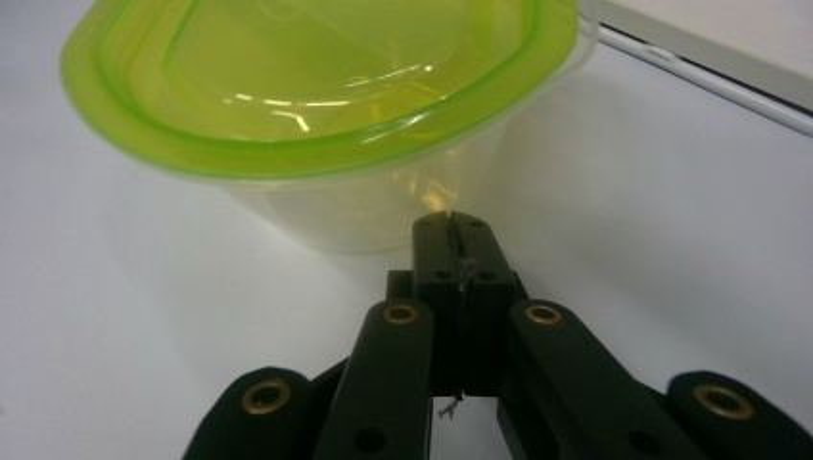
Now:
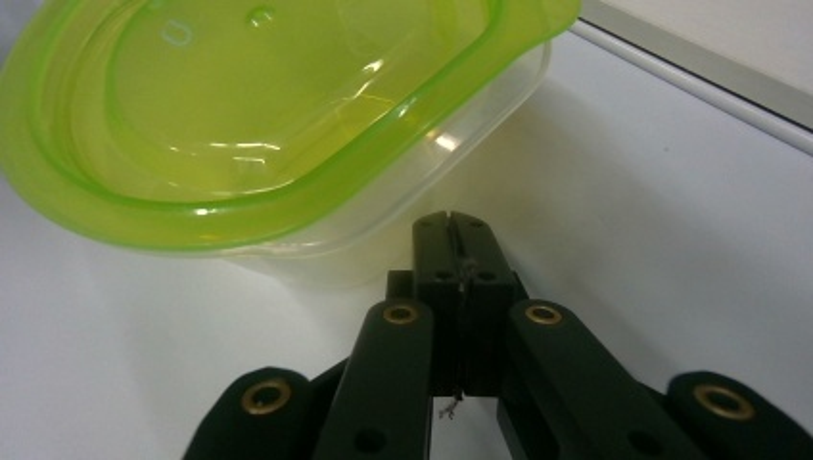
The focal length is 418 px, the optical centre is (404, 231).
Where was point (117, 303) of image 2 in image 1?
[25, 122]
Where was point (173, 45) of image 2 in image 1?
out of view
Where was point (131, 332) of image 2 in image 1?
[36, 136]
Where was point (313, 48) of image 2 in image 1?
out of view
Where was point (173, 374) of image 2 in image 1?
[69, 153]
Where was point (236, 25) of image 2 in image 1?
out of view
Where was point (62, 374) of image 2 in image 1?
out of view
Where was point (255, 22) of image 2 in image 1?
out of view
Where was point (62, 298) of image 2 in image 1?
out of view
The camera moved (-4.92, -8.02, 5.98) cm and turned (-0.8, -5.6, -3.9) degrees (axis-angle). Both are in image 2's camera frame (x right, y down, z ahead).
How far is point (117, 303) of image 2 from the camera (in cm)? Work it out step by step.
Same point in image 1: (25, 122)
Lens distortion: small
Corrected for the turn = (25, 122) rotated by (0.8, 5.6, 3.9) degrees = (100, 102)
Shift in y = 102 - 303 = -201 px
Pixels from centre = 102 - 231 = -129 px
Depth = (focal length · move down - pixels from centre · move ahead) / shift = (418 · (-8.02) - (-129) · 5.98) / (-201) = (-3352.36 - (-771.42)) / (-201) = -2580.94 / (-201) = 12.8 cm
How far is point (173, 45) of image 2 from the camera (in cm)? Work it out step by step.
Same point in image 1: out of view, so can't triangulate
Estimated depth ≈ 18.0 cm
